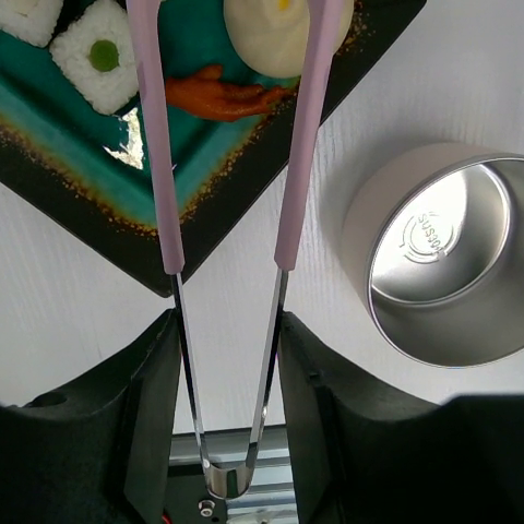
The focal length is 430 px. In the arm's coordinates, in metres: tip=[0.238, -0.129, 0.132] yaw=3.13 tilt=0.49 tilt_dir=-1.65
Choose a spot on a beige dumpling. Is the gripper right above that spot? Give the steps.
Beige dumpling: at (269, 33)
Spot straight below the gripper: (228, 236)
Offset right in the image ≈ 0.017 m
Offset up in the image ≈ 0.099 m
Image right, in the arm's axes = (cos(yaw), sin(yaw)) = (cos(3.13), sin(3.13)) = (-1.000, 0.012)
Image up, in the arm's axes = (-sin(yaw), cos(yaw)) = (-0.012, -1.000)
Move = offset right * image right + offset up * image up = 0.017 * (-1.000, 0.012) + 0.099 * (-0.012, -1.000) = (-0.018, -0.099) m
Goal = tip + move = (0.238, -0.129) + (-0.018, -0.099) = (0.220, -0.228) m
Length of the move = sqrt((-0.018)^2 + (-0.099)^2) = 0.101 m
Lined up (within 0.02 m)? 0.101 >= 0.02, so no
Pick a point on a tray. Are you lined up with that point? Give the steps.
Tray: at (18, 186)
Spot straight below the gripper: (228, 236)
Offset right in the image ≈ -0.112 m
Offset up in the image ≈ 0.028 m
Image right, in the arm's axes = (cos(yaw), sin(yaw)) = (cos(3.13), sin(3.13)) = (-1.000, 0.012)
Image up, in the arm's axes = (-sin(yaw), cos(yaw)) = (-0.012, -1.000)
Move = offset right * image right + offset up * image up = -0.112 * (-1.000, 0.012) + 0.028 * (-0.012, -1.000) = (0.112, -0.029) m
Goal = tip + move = (0.238, -0.129) + (0.112, -0.029) = (0.350, -0.158) m
Length of the move = sqrt(0.112^2 + (-0.029)^2) = 0.116 m
Lined up (within 0.02 m)? 0.116 >= 0.02, so no
